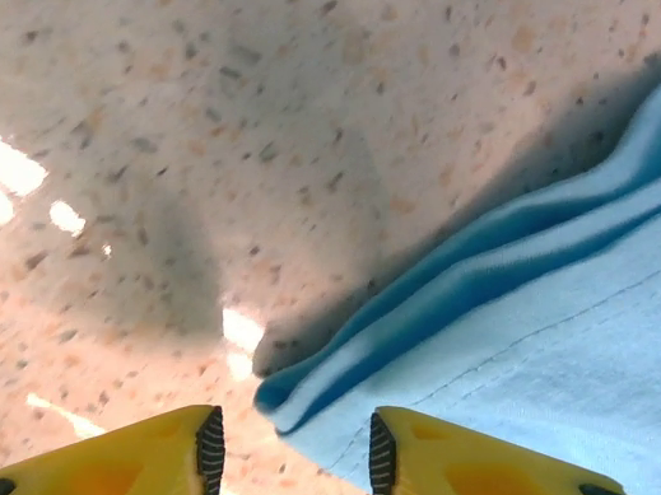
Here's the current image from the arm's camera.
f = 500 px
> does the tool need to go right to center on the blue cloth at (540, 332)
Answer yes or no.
yes
